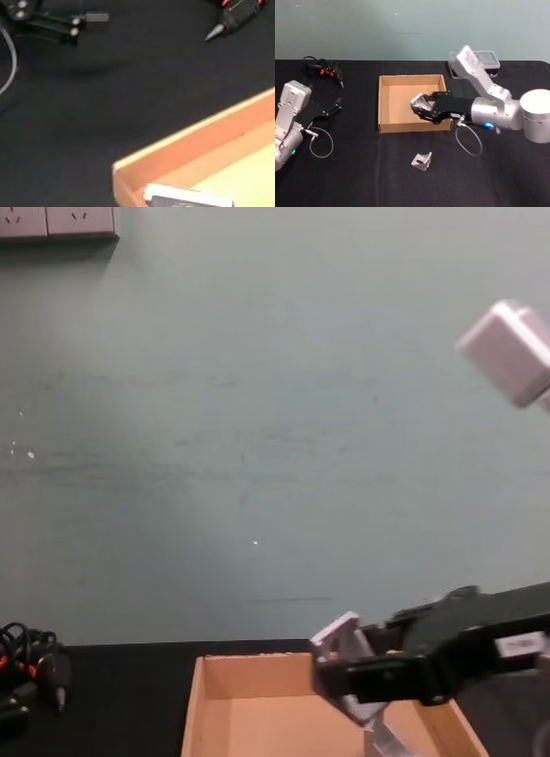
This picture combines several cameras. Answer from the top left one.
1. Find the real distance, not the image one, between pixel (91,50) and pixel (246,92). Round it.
17 centimeters
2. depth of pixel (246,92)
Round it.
42 centimeters
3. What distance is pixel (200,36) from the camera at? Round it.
48 centimeters
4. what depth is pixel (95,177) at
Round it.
35 centimeters
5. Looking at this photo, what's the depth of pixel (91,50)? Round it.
46 centimeters
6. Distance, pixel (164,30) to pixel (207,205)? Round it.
35 centimeters
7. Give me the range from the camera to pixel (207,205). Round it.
16 centimeters
